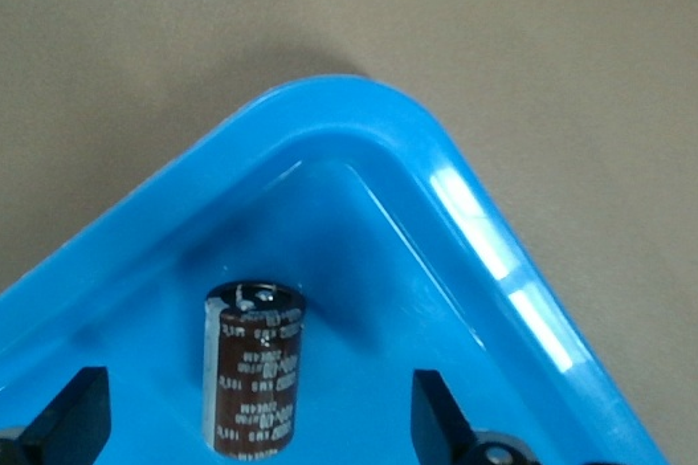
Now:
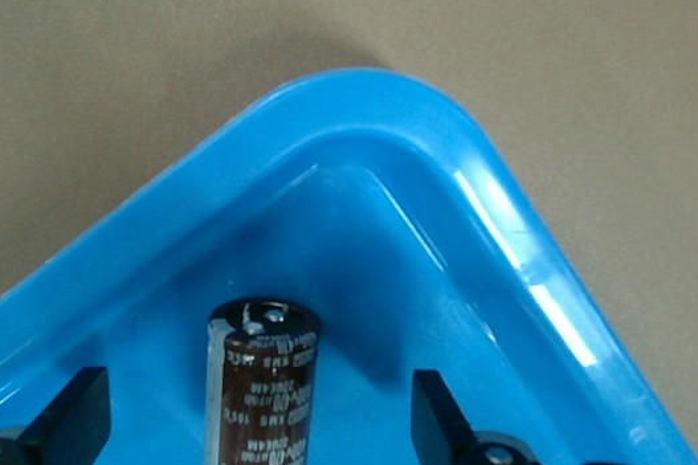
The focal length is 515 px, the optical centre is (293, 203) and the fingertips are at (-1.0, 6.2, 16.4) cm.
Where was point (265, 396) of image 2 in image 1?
[256, 364]
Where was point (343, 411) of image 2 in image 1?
[328, 382]
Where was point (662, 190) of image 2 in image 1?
[611, 182]
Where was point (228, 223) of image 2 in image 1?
[222, 212]
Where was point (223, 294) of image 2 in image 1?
[218, 278]
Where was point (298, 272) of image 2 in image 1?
[286, 257]
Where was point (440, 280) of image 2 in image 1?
[414, 264]
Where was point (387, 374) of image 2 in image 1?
[368, 344]
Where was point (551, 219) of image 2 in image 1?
[512, 208]
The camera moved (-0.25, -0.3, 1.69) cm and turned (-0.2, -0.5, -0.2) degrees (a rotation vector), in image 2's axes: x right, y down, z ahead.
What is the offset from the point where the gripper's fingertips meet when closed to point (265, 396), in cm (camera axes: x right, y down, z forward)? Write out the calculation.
Same point in image 1: (256, 364)
Lens distortion: small
Corrected for the turn = (256, 364) rotated by (0.2, 0.5, 0.2) degrees = (260, 362)
Disparity in y = 362 − 396 = -34 px
Pixels from centre = 362 − 203 = 159 px
Depth = (focal length × move down − pixels from centre × move ahead) / disparity = (515 × (-0.3) − 159 × 1.69) / (-34) = (-154.5 − 268.71) / (-34) = -423.21 / (-34) = 12.4 cm
Right of the camera = (x − centre x) × depth / focal length = (265 − 293) × 12.4 / 515 = -0.7 cm
Down from the camera = (y − centre y) × depth / focal length = (396 − 203) × 12.4 / 515 = 4.6 cm
Offset = (right, down, depth) − fingertips = (-0.7, 4.6, 12.4) − (-1.0, 6.2, 16.4) = (0.3, -1.6, -4.0) cm
Between the fingers? no
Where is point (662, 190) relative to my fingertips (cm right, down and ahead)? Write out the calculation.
Same point in image 1: (611, 182)
Lens distortion: small
Corrected for the turn = (611, 182) rotated by (0.2, 0.5, 0.2) degrees = (617, 181)
Disparity in x = 617 − 662 = -45 px
Pixels from centre = 617 − 293 = 324 px
Depth = (focal length × move right − pixels from centre × move ahead) / disparity = (515 × (-0.25) − 324 × 1.69) / (-45) = (-128.75 − 547.56) / (-45) = -676.31 / (-45) = 15.0 cm
Right of the camera ≈ 10.9 cm
Down from the camera ≈ -0.4 cm
Offset = (right, down, depth) − fingertips = (10.9, -0.4, 15.0) − (-1.0, 6.2, 16.4) = (11.9, -6.6, -1.4) cm
Between the fingers? no
